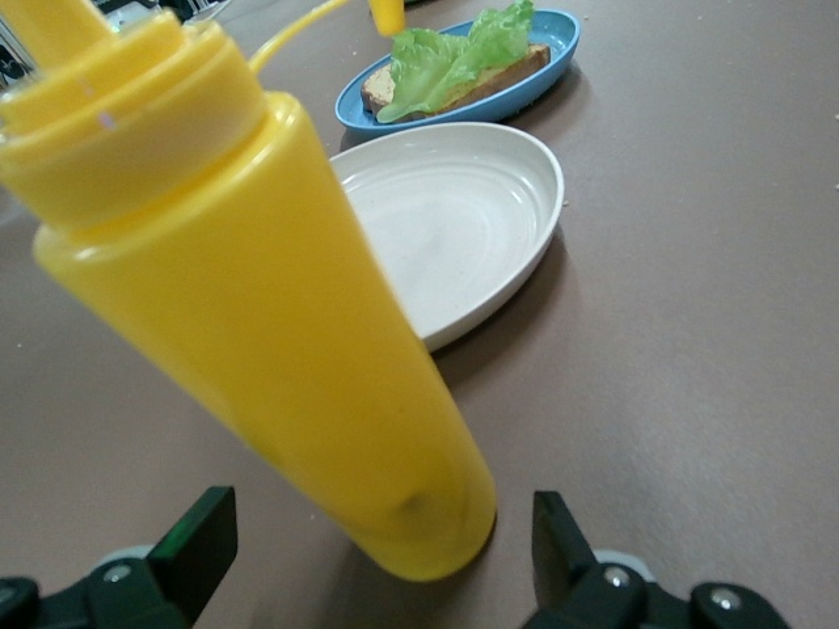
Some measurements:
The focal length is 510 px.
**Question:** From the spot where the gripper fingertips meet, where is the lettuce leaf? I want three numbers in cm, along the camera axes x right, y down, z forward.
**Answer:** 2.1, -24.4, 20.7

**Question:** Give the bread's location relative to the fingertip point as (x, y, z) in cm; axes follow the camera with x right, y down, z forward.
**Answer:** -2.7, -24.6, 25.2

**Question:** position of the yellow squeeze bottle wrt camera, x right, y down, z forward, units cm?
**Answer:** -3.3, -1.8, 7.0

